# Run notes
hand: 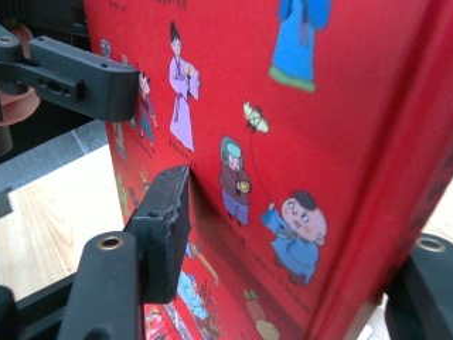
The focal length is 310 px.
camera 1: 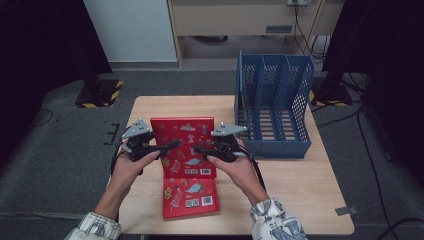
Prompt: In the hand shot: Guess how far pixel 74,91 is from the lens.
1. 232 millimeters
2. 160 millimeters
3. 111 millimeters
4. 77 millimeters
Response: 3. 111 millimeters

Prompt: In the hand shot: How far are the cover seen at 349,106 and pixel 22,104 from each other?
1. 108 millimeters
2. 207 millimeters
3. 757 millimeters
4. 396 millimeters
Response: 2. 207 millimeters

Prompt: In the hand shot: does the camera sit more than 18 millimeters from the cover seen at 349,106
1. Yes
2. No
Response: 1. Yes

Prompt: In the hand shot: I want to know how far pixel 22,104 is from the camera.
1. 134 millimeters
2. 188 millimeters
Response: 2. 188 millimeters

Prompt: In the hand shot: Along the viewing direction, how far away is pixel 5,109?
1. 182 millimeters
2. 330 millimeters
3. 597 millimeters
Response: 1. 182 millimeters

